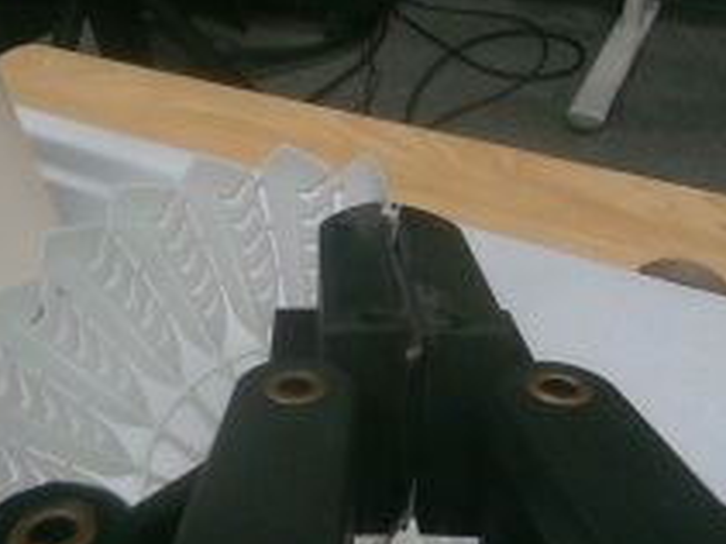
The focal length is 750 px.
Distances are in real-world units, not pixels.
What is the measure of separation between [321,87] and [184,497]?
1.580 meters

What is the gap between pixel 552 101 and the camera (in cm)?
150.5

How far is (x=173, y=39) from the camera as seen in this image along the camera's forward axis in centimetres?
152.2

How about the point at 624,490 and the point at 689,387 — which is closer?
the point at 624,490

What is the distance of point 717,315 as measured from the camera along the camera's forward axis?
36.2 cm

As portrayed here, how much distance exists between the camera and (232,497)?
59 millimetres

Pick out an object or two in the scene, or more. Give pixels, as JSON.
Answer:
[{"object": "skirt", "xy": [149, 318]}]

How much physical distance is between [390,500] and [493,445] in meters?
0.015

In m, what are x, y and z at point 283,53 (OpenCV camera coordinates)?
(-0.178, -0.486, 1.633)

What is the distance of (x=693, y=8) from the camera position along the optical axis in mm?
1694

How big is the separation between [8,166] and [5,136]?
14 millimetres

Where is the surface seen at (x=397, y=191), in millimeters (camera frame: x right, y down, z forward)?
(20, -50, 463)

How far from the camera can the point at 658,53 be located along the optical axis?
1590mm

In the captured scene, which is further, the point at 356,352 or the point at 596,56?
the point at 596,56

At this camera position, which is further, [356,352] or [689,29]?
[689,29]

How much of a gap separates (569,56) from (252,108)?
123.9 cm

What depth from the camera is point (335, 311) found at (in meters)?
0.084

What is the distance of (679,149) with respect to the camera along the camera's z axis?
1387 millimetres
